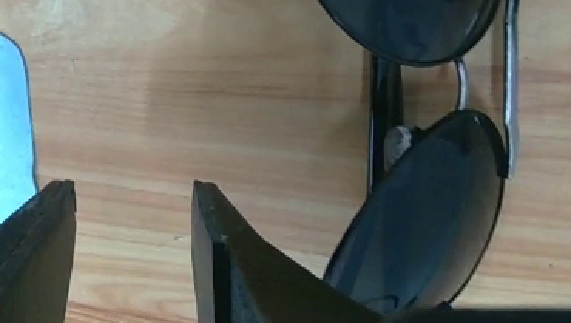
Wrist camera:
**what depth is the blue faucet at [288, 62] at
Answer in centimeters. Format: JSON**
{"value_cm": null}

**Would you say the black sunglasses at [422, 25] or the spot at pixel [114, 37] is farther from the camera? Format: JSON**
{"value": "spot at pixel [114, 37]"}

